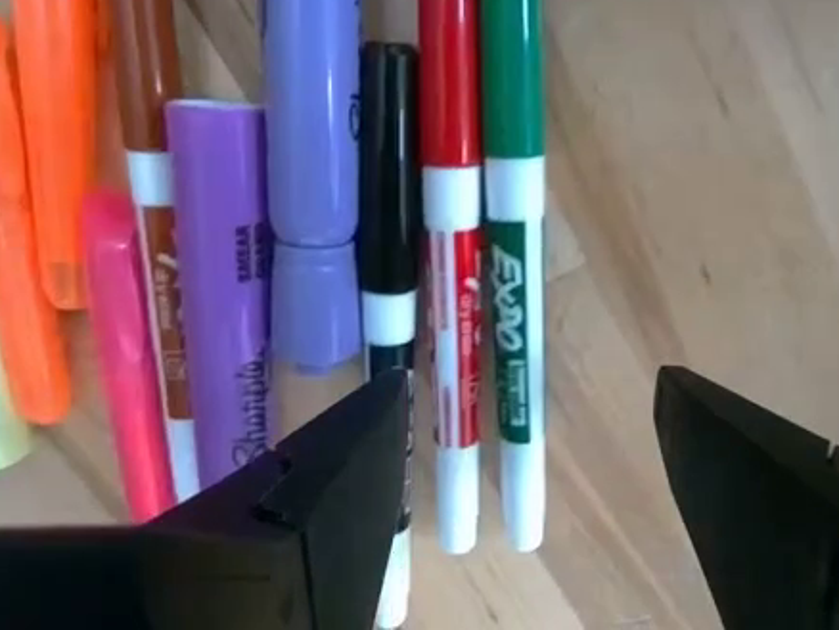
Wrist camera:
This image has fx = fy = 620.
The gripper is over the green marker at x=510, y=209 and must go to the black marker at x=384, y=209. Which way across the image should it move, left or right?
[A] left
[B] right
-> A
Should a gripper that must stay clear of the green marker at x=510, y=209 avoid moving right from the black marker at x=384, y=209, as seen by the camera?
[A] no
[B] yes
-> B
